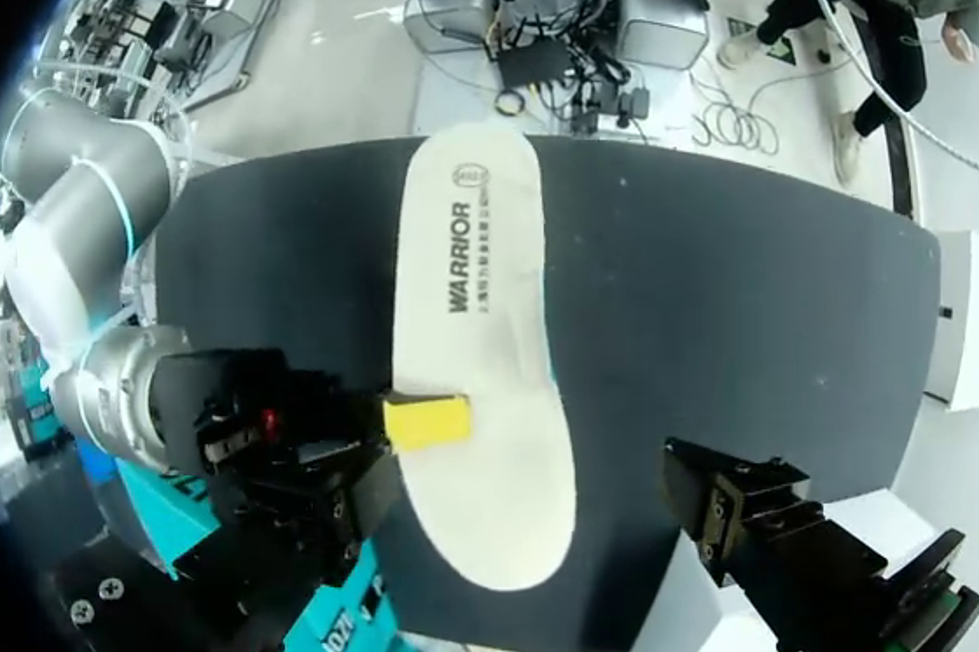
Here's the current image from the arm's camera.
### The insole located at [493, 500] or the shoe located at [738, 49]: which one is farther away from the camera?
shoe

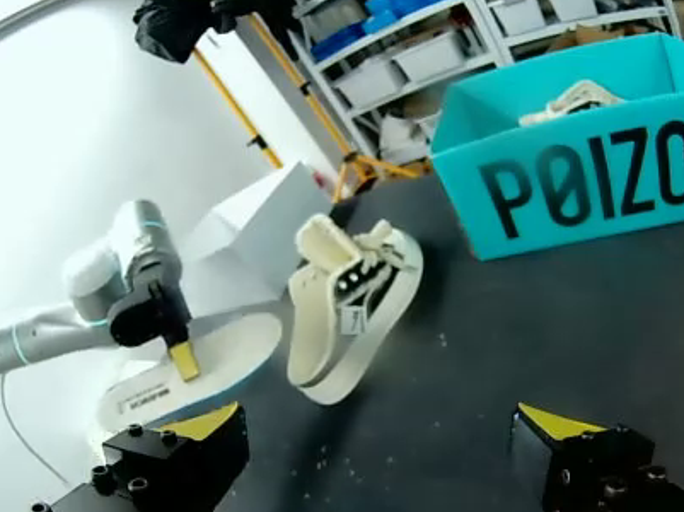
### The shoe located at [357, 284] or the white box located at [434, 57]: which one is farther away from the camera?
white box

